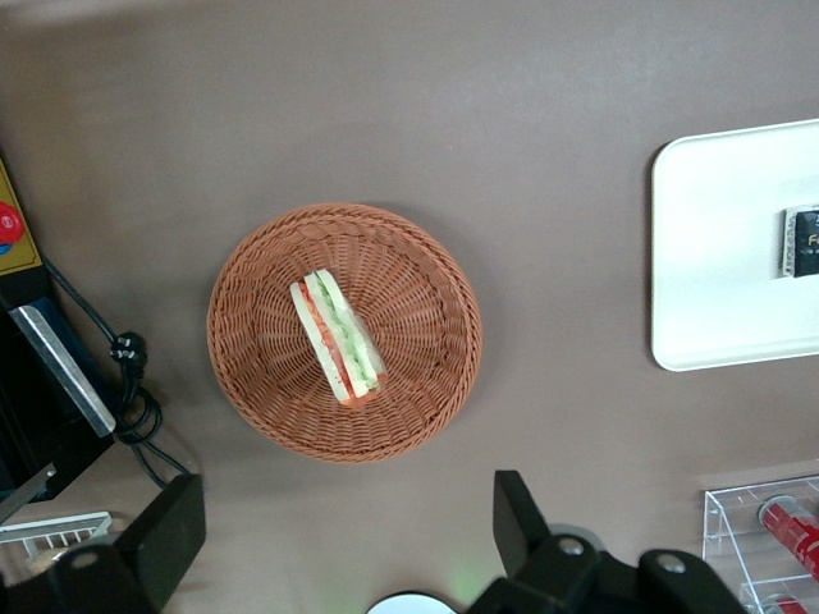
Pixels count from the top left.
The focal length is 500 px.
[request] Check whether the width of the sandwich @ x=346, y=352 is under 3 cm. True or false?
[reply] false
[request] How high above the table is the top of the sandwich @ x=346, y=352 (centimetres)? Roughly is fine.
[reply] 13
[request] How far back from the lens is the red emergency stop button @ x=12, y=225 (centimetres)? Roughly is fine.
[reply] 48
